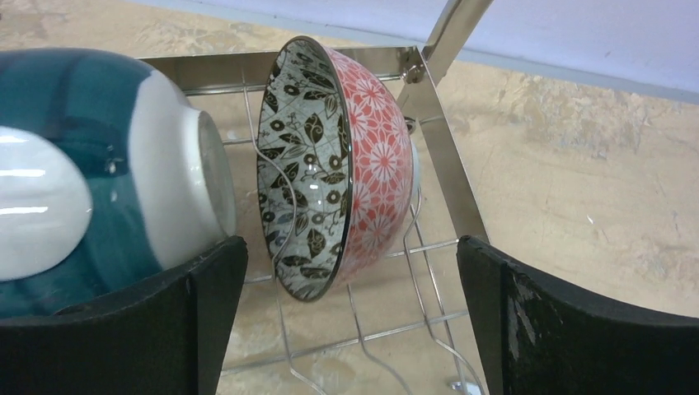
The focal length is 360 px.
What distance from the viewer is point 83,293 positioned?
9.8cm

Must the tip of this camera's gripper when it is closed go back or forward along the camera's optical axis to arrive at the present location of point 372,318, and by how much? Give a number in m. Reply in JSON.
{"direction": "forward", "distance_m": 0.088}

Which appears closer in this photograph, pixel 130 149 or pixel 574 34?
pixel 130 149

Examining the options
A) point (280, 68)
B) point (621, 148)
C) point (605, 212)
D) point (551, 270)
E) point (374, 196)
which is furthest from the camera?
point (621, 148)

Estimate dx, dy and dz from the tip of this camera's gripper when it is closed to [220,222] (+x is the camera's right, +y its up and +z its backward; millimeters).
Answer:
(-50, 8, 13)

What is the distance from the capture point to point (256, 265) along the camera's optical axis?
235mm

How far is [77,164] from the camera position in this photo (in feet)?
0.316

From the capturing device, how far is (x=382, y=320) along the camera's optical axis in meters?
0.239

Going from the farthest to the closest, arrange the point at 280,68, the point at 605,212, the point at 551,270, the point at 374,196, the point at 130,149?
1. the point at 605,212
2. the point at 551,270
3. the point at 280,68
4. the point at 374,196
5. the point at 130,149

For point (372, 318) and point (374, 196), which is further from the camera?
point (372, 318)

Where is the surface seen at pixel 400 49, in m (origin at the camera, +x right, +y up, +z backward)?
(0.029, 0.100, -0.232)

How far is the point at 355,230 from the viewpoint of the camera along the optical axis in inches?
4.92

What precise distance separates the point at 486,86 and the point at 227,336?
11.87 inches

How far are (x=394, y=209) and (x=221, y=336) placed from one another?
75mm

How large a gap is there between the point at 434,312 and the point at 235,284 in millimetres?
159

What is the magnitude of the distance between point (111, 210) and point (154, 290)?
3.1 centimetres

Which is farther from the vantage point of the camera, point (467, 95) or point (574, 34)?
point (574, 34)

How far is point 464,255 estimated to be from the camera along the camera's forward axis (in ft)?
0.458

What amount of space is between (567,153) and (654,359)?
31.0 cm

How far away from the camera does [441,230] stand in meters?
0.269

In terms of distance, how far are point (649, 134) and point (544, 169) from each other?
0.138 metres

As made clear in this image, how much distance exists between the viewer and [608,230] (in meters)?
0.300

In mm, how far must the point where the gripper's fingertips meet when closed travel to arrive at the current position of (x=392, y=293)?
110

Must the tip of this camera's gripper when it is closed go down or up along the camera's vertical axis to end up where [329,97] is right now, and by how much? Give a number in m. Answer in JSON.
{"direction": "up", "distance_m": 0.073}

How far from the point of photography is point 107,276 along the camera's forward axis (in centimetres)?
10.0

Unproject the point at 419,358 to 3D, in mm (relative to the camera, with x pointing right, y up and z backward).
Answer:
(41, -102, -235)

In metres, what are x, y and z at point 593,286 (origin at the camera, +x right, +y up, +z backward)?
(0.187, -0.066, -0.279)
